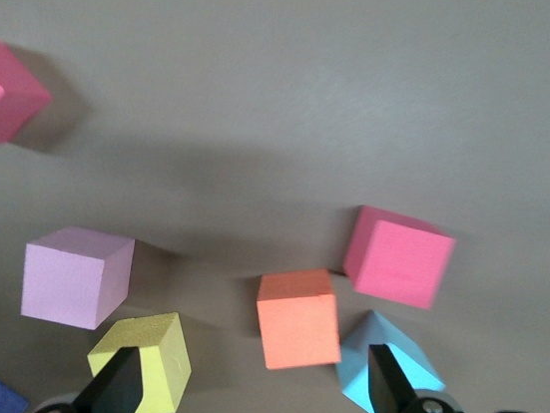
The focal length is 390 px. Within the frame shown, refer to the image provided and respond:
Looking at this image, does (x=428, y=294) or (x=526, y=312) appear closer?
(x=428, y=294)

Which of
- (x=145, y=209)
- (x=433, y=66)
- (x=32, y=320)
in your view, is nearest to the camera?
(x=433, y=66)

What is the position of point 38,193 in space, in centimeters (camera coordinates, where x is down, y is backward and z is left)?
(-1.2, -34.8, 21.2)

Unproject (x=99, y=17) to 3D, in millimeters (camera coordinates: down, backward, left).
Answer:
(-156, -320, 145)

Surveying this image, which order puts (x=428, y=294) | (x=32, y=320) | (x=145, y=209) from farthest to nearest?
(x=32, y=320) → (x=145, y=209) → (x=428, y=294)

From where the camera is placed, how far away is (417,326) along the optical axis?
0.359 metres

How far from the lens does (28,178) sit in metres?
0.346

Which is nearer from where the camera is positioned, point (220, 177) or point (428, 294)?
point (428, 294)

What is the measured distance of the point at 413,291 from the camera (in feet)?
0.958

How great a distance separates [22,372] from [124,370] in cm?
33.4

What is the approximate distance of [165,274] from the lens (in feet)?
1.175

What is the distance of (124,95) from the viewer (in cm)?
33.0

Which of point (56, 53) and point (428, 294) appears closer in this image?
point (428, 294)

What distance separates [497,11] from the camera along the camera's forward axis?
0.308 metres

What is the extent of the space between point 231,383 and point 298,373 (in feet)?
0.221

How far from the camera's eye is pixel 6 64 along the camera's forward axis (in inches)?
11.95

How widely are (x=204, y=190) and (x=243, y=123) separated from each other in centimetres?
6.8

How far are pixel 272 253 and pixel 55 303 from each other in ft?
0.586

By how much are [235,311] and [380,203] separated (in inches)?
6.59

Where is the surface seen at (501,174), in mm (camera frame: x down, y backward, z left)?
(-28, -331, -197)

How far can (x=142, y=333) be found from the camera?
33.2 cm

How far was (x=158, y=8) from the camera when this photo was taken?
1.040ft

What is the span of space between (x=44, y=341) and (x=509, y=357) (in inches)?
17.68
